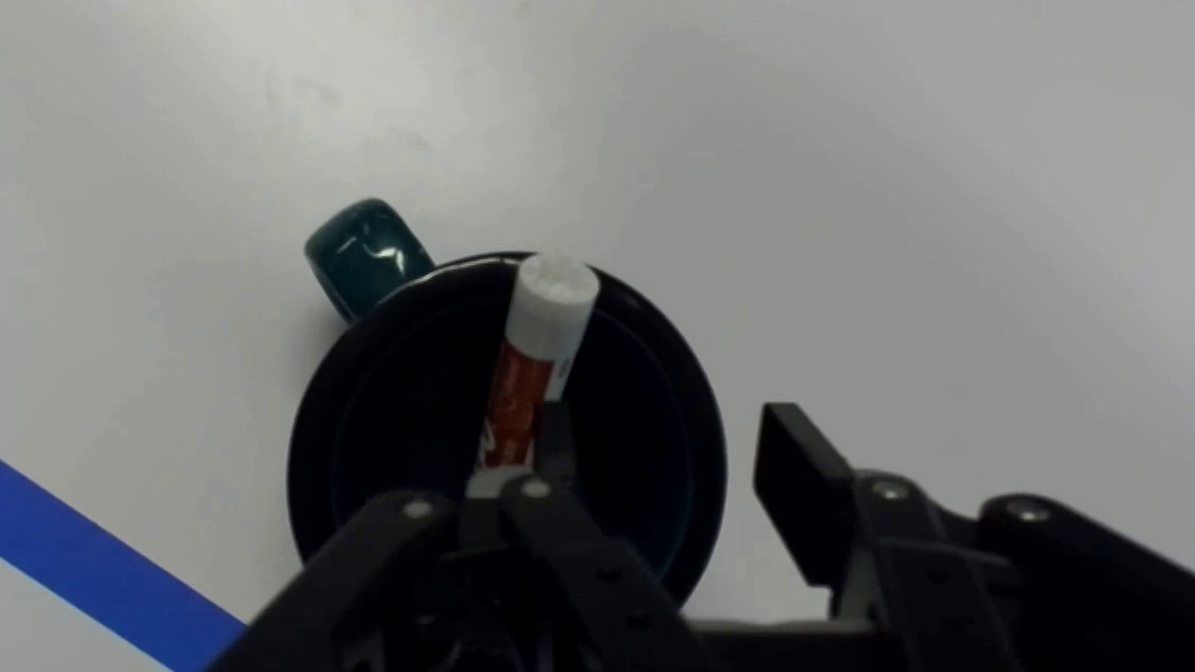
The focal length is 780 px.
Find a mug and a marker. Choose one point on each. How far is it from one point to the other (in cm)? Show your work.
Mug: pixel (396, 394), depth: about 18.5 cm
Marker: pixel (556, 285), depth: about 17.0 cm
Offset across the image: about 4.5 cm
Depth offset = 18.5 - 17.0 = 1.5 cm
Straight-line distance = sqrt(offset across the image^2 + depth offset^2) = sqrt(4.5^2 + 1.5^2) = 4.7 cm
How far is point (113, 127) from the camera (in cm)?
26.2
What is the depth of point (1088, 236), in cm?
31.9
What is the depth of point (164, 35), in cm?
26.7
